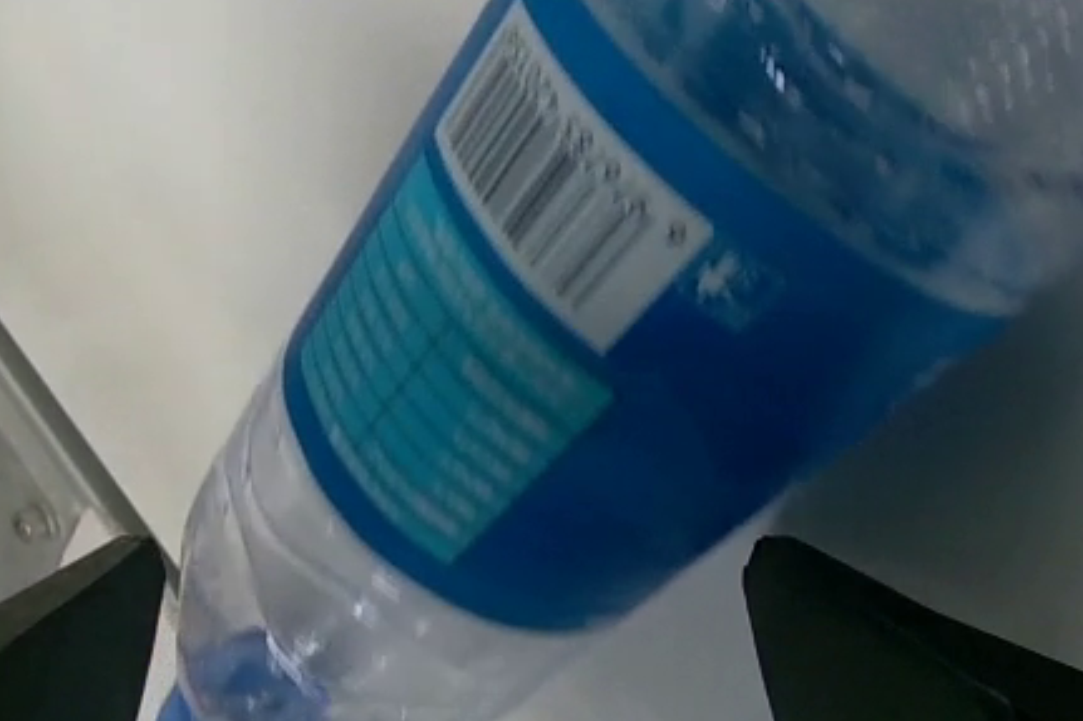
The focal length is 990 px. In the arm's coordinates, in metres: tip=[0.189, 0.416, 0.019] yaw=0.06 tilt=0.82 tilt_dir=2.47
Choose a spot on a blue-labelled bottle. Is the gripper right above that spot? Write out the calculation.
Blue-labelled bottle: at (817, 76)
Spot straight below the gripper: (452, 560)
Gap right in the image ≈ 0.053 m
Gap up in the image ≈ 0.070 m
Image right, in the arm's axes = (cos(yaw), sin(yaw)) = (cos(0.06), sin(0.06)) = (0.998, 0.060)
Image up, in the arm's axes = (-sin(yaw), cos(yaw)) = (-0.060, 0.998)
Move = gap right × image right + gap up × image up = 0.053 × (0.998, 0.060) + 0.070 × (-0.060, 0.998) = (0.049, 0.073) m
Target = tip + move = (0.189, 0.416) + (0.049, 0.073) = (0.238, 0.489) m
Length of the move = √(0.049² + 0.073²) = 0.088 m
Lined up (within 0.02 m)? 0.088 ≥ 0.02, so no
